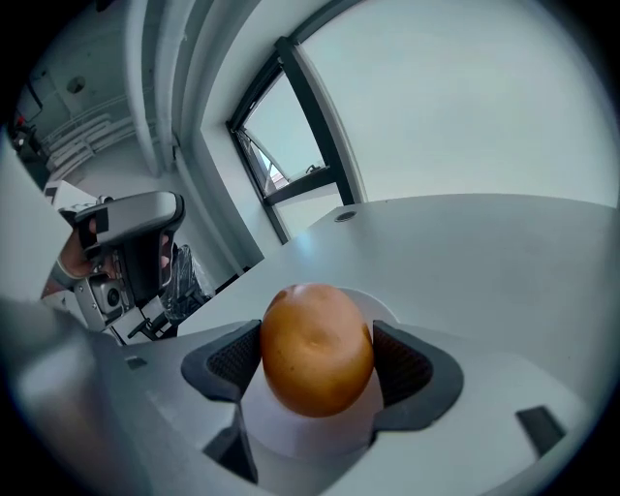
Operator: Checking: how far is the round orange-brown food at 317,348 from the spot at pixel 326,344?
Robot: Roughly 0.5 centimetres.
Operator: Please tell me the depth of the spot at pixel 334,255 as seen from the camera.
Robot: Roughly 25.7 centimetres.
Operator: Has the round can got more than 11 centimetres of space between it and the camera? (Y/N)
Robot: Can't see any round can.
